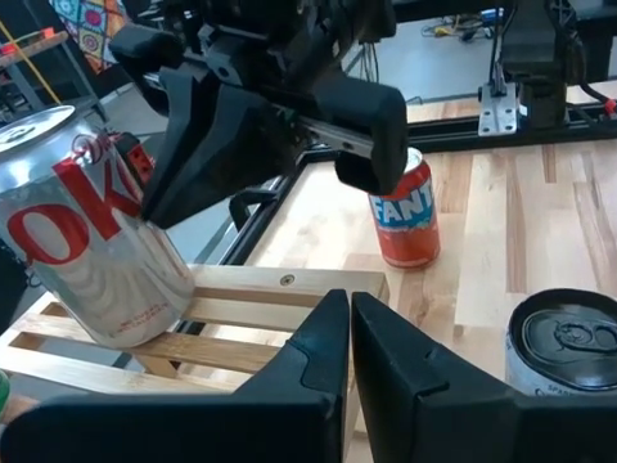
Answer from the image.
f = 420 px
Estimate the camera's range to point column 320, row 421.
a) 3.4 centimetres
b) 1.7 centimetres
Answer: a) 3.4 centimetres
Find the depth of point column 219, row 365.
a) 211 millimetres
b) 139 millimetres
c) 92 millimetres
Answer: a) 211 millimetres
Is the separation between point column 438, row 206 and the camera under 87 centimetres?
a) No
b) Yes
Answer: b) Yes
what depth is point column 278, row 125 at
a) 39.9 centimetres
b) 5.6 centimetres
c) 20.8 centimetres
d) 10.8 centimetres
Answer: c) 20.8 centimetres
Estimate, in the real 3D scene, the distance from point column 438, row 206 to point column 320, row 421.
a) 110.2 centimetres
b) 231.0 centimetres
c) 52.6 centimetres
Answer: c) 52.6 centimetres
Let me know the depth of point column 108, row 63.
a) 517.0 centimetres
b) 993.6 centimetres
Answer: a) 517.0 centimetres
